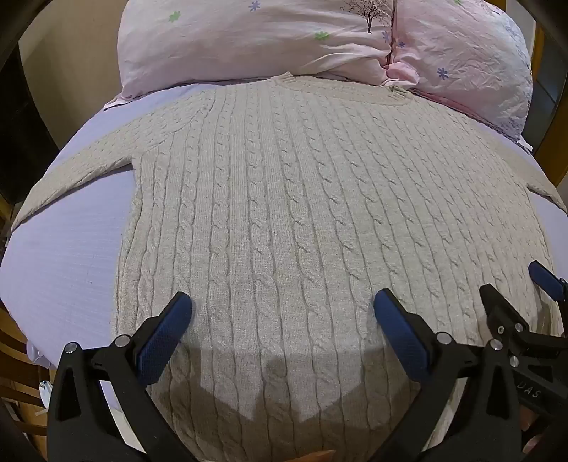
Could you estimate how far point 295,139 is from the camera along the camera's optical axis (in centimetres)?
18.4

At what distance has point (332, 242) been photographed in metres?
0.13

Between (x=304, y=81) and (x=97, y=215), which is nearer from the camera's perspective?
(x=97, y=215)

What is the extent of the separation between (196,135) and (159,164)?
48 mm

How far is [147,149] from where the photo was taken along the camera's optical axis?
0.19 meters

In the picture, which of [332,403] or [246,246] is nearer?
[332,403]

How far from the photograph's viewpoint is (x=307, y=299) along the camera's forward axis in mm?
115

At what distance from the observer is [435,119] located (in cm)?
22.3

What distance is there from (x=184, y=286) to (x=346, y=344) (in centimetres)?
9.7

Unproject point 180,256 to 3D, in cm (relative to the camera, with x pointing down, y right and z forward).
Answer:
(1.5, -6.5, 12.8)

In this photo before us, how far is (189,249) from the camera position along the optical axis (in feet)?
0.43

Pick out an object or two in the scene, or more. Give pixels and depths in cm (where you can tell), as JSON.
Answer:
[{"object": "sweater", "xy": [302, 213], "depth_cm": 14.3}, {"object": "lavender sheet", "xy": [71, 256]}]

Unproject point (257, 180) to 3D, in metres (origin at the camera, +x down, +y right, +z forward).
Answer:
(-0.039, -0.019, 0.159)

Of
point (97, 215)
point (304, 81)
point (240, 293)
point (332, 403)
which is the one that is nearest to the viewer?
point (332, 403)

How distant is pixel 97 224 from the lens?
15.3 cm

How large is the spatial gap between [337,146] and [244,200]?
0.10 meters

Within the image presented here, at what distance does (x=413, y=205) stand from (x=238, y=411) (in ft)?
0.58

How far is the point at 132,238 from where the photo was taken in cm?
13.2
